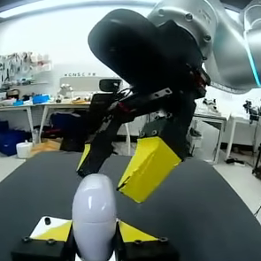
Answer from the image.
[request] What is the true 3D distance from the earbud case at (x=94, y=211) to the spot at pixel (x=82, y=132) (meters)?
[reply] 2.27 meters
[request] What is the true 3D distance from the spot at pixel (x=27, y=101) to the spot at pixel (x=138, y=33) (meters)?
[reply] 3.07 meters
[request] What is the true 3D distance from the spot at pixel (x=215, y=73) to the spot at pixel (x=37, y=13) (meters)?
[reply] 3.72 meters
[request] What is the true 3D distance from the spot at pixel (x=56, y=10) to the spot at pixel (x=46, y=254) (meters)?
[reply] 3.73 meters
